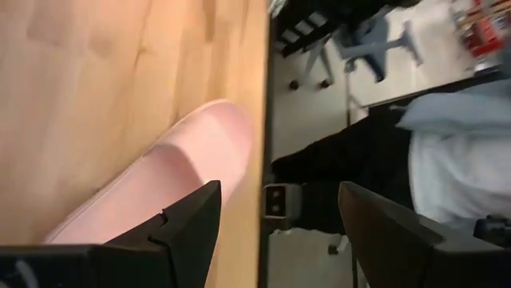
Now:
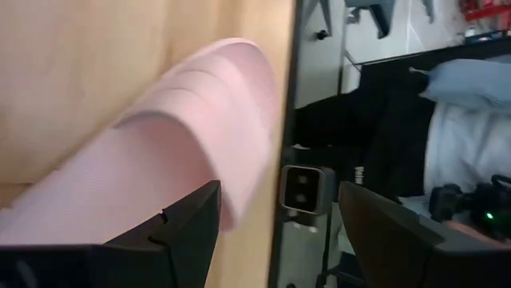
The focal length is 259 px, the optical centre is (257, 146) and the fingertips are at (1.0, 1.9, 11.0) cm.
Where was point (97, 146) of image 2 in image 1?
[134, 167]
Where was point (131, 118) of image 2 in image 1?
[153, 151]
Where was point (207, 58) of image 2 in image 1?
[199, 114]
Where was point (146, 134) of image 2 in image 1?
[162, 160]
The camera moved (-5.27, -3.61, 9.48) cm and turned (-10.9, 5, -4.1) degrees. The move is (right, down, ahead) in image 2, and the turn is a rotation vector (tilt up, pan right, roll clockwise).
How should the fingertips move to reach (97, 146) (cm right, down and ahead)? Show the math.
Same point in image 1: (134, 167)
Lens distortion: small
Corrected for the turn = (134, 167) rotated by (10.9, -5, 4.1) degrees = (105, 107)
Shift in y = 107 - 146 = -39 px
Pixels from centre = 107 - 146 = -39 px
Depth = (focal length · move down - pixels from centre · move ahead) / shift = (259 · (-3.61) - (-39) · 9.48) / (-39) = (-934.99 - (-369.72)) / (-39) = -565.27 / (-39) = 14.5 cm
Right of the camera = (x - centre x) · depth / focal length = (97 - 257) · 14.5 / 259 = -9.0 cm
Down from the camera = (y - centre y) · depth / focal length = (146 - 146) · 14.5 / 259 = 0.0 cm
From the fingertips = (right, down, depth) - fingertips = (-9.0, 0.0, 14.5) - (1.0, 1.9, 11.0) = (-10.0, -1.9, 3.5) cm
Between the fingers? no
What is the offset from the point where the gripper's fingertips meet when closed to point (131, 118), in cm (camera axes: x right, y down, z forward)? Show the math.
Same point in image 1: (153, 151)
Lens distortion: small
Corrected for the turn = (153, 151) rotated by (10.9, -5, 4.1) degrees = (125, 92)
Shift in y = 92 - 118 = -26 px
Pixels from centre = 92 - 146 = -54 px
Depth = (focal length · move down - pixels from centre · move ahead) / shift = (259 · (-3.61) - (-54) · 9.48) / (-26) = (-934.99 - (-511.92)) / (-26) = -423.07 / (-26) = 16.3 cm
Right of the camera = (x - centre x) · depth / focal length = (131 - 257) · 16.3 / 259 = -7.9 cm
Down from the camera = (y - centre y) · depth / focal length = (118 - 146) · 16.3 / 259 = -1.8 cm
From the fingertips = (right, down, depth) - fingertips = (-7.9, -1.8, 16.3) - (1.0, 1.9, 11.0) = (-8.9, -3.7, 5.3) cm
Between the fingers? no
